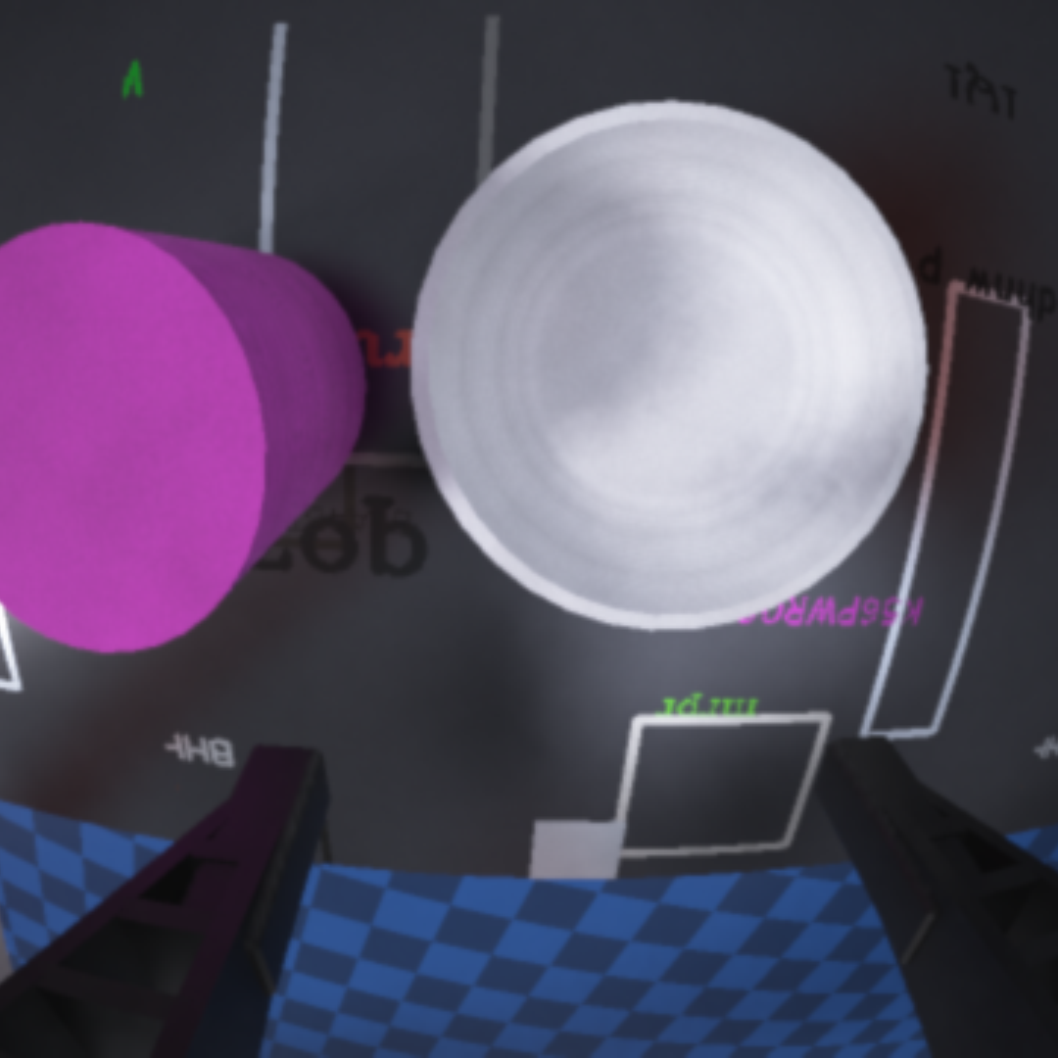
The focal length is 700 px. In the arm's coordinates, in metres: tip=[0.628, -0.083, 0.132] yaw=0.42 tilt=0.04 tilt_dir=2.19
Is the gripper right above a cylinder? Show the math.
Cylinder: at (130, 424)
Spot straight below the gripper: (551, 574)
Offset right in the picture ≈ -0.054 m
Offset up in the picture ≈ 0.041 m
Picture right, in the arm's axes = (cos(yaw), sin(yaw)) = (cos(0.42), sin(0.42)) = (0.913, 0.408)
Picture up, in the arm's axes = (-sin(yaw), cos(yaw)) = (-0.408, 0.913)
Move = offset right × picture right + offset up × picture up = -0.054 × (0.913, 0.408) + 0.041 × (-0.408, 0.913) = (-0.066, 0.015) m
Goal = tip + move = (0.628, -0.083) + (-0.066, 0.015) = (0.562, -0.068) m
Length of the move = √((-0.066)² + 0.015²) = 0.068 m
Lined up (within 0.02 m)? 0.068 ≥ 0.02, so no
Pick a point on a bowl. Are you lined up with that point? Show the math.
Bowl: at (668, 365)
Spot straight below the gripper: (551, 574)
Offset right in the picture ≈ 0.021 m
Offset up in the picture ≈ 0.043 m
Picture right, in the arm's axes = (cos(yaw), sin(yaw)) = (cos(0.42), sin(0.42)) = (0.913, 0.408)
Picture up, in the arm's axes = (-sin(yaw), cos(yaw)) = (-0.408, 0.913)
Move = offset right × picture right + offset up × picture up = 0.021 × (0.913, 0.408) + 0.043 × (-0.408, 0.913) = (0.002, 0.048) m
Goal = tip + move = (0.628, -0.083) + (0.002, 0.048) = (0.630, -0.035) m
Length of the move = √(0.002² + 0.048²) = 0.048 m
Lined up (within 0.02 m)? 0.048 ≥ 0.02, so no
